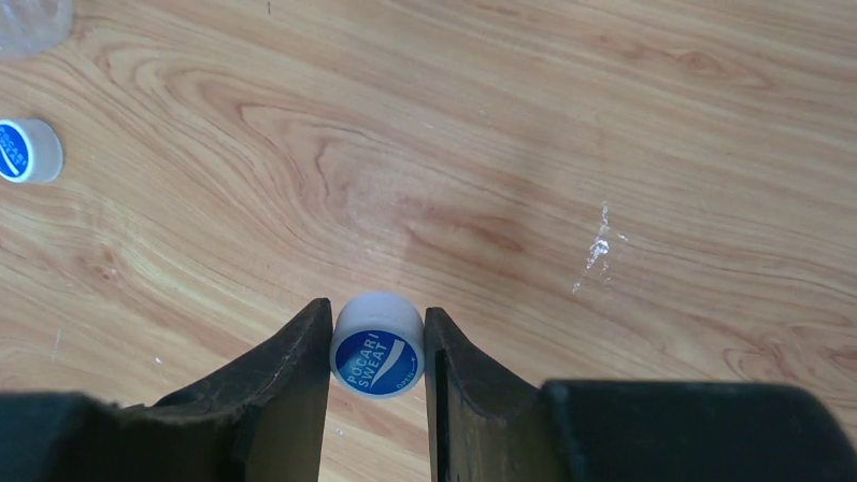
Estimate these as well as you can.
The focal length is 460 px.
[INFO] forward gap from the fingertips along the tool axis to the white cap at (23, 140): 94 millimetres.
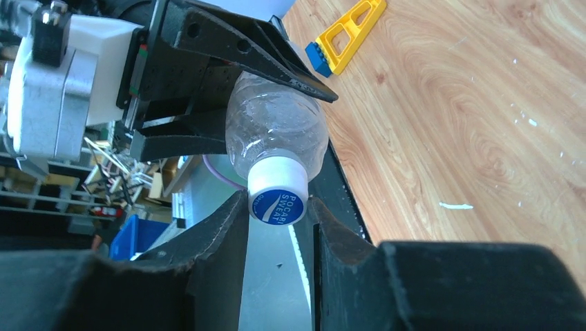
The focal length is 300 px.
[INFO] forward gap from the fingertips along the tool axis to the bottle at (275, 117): 50 millimetres.
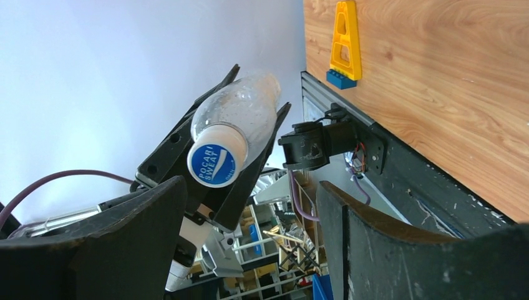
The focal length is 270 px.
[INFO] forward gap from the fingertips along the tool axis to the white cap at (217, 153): 7 millimetres.
